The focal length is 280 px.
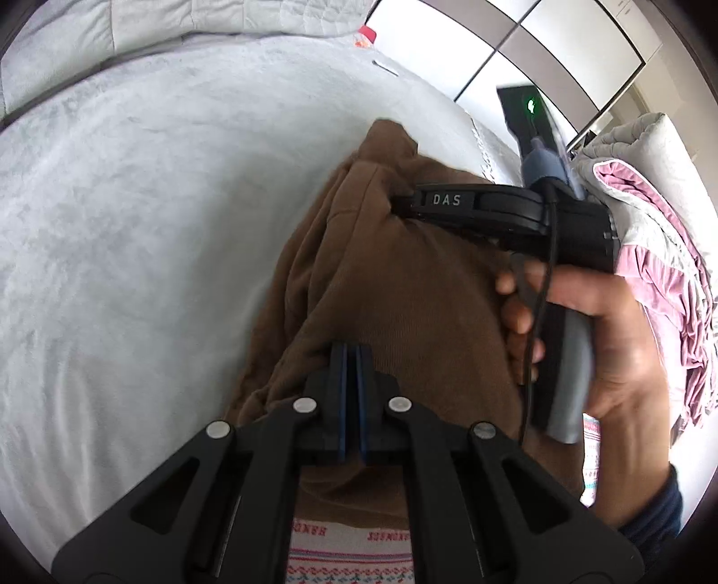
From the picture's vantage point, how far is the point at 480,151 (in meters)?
0.610

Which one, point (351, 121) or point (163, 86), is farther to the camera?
point (351, 121)

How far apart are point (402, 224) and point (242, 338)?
11.4cm

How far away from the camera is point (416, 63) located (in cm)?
132.5

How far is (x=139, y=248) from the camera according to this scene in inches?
5.00

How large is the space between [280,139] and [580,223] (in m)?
0.253

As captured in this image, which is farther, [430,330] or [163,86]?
[163,86]

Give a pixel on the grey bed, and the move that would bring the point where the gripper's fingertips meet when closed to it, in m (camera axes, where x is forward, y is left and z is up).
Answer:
(135,234), offset (-0.002, 0.131, 0.066)

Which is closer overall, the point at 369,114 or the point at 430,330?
the point at 430,330

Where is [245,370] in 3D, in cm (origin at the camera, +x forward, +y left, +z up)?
(13.1, 5.5, -4.4)

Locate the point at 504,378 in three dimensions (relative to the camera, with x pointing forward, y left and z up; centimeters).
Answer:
(13.2, -8.8, -5.3)

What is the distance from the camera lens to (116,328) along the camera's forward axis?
4.01 inches

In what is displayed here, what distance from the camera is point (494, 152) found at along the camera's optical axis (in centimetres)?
72.2

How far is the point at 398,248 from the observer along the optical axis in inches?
6.11

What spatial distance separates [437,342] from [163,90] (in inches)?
14.14

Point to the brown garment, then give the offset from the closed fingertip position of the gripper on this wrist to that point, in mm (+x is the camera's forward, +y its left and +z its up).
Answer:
(404, 288), offset (15, -29, 33)

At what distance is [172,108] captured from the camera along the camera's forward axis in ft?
0.620

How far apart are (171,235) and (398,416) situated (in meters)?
0.158

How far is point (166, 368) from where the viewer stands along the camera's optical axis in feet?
0.358
